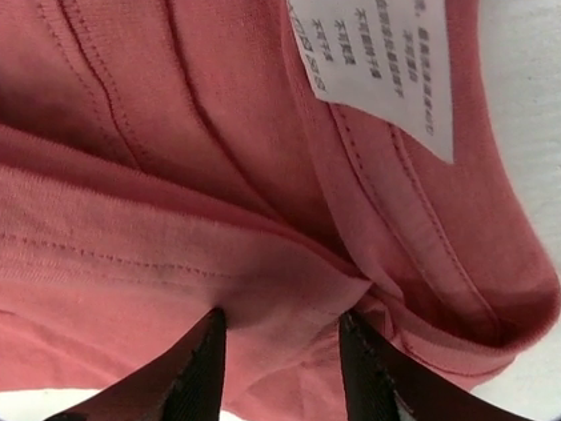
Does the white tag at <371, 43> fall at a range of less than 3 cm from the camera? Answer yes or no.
No.

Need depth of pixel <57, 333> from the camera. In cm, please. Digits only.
18.3

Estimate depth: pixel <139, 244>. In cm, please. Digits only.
12.2

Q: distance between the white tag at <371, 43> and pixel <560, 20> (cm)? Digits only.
4.0

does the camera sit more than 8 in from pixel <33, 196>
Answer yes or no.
No.

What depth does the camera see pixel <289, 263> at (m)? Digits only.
0.128

